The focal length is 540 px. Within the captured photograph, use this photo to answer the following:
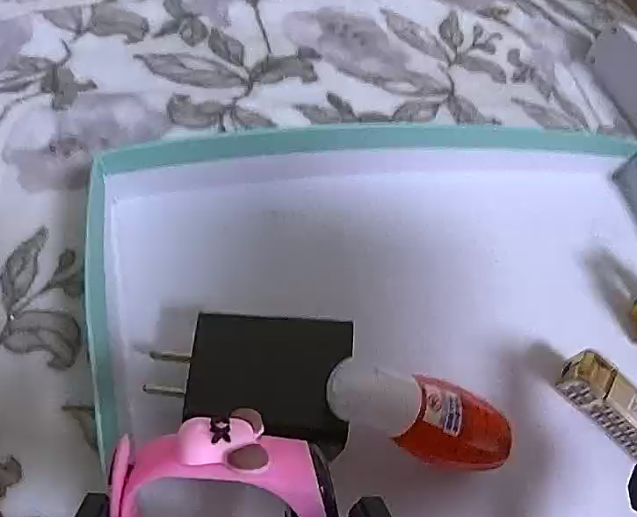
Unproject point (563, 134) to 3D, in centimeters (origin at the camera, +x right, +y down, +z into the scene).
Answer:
(12.8, -6.8, 25.6)

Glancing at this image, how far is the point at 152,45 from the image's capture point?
276mm

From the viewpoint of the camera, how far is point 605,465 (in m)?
0.199

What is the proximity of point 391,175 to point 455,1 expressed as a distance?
0.659 feet

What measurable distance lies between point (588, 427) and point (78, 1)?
36.5cm

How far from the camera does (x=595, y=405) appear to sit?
20.0 centimetres

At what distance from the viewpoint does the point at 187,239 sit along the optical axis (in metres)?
0.214

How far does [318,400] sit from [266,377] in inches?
0.68

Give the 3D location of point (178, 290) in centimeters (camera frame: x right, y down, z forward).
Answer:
(-5.3, 1.2, 20.2)

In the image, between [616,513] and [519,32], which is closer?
[616,513]

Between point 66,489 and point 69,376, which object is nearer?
point 66,489

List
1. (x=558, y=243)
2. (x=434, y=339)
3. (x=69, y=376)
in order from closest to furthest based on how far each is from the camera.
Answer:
1. (x=69, y=376)
2. (x=434, y=339)
3. (x=558, y=243)

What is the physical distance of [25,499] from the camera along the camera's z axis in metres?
0.153

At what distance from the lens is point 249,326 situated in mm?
170

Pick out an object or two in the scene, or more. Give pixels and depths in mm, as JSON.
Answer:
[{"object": "teal-edged white box", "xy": [94, 290], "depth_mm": 170}, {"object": "gold case", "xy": [605, 405], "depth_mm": 194}, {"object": "orange glue bottle", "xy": [447, 422], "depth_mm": 156}, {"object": "black plug adapter", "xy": [271, 378], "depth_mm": 161}]

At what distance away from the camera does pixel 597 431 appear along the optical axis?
0.207 meters

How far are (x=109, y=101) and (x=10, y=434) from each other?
0.535ft

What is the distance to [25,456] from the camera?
160 mm
